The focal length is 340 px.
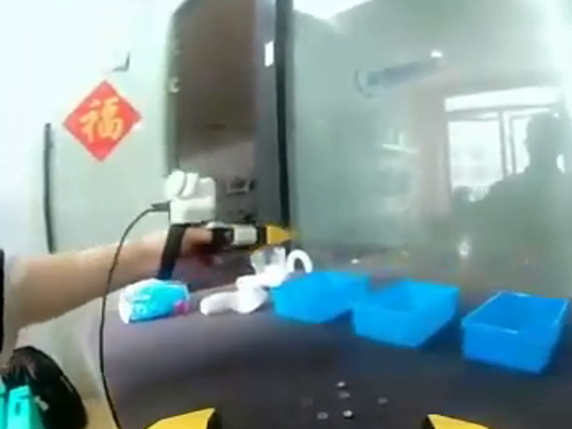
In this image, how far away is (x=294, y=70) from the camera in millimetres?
1084

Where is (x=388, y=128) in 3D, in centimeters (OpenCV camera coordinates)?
(25.2, -22.3, 82.7)

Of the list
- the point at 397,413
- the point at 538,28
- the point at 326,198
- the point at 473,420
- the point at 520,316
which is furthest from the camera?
the point at 326,198

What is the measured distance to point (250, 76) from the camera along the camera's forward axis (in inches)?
52.95

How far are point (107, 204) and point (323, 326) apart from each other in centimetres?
154.5

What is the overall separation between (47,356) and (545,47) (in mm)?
2169

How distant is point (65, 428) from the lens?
1.16m

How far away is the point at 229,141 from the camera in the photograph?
4.910 feet

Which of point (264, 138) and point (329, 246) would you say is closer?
point (329, 246)

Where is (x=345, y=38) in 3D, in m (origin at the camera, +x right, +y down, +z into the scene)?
(0.158, -0.522, 0.900)

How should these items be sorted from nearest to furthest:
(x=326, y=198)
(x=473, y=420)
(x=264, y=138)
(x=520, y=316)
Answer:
(x=473, y=420), (x=520, y=316), (x=326, y=198), (x=264, y=138)

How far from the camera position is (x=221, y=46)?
4.887 feet

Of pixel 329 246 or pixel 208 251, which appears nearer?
pixel 208 251

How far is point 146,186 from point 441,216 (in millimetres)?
1551

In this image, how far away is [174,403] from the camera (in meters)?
0.33

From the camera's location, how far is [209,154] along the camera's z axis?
5.354 ft

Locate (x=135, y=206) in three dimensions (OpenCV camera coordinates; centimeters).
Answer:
(-82.5, -6.2, 175.4)

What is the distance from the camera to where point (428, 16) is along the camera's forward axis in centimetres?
68.8

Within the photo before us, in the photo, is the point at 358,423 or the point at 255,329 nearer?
the point at 358,423

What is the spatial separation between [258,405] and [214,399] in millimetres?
53

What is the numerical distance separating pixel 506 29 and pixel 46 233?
6.485 feet

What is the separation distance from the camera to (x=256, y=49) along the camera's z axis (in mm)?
1161

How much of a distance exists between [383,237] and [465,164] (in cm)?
29.8
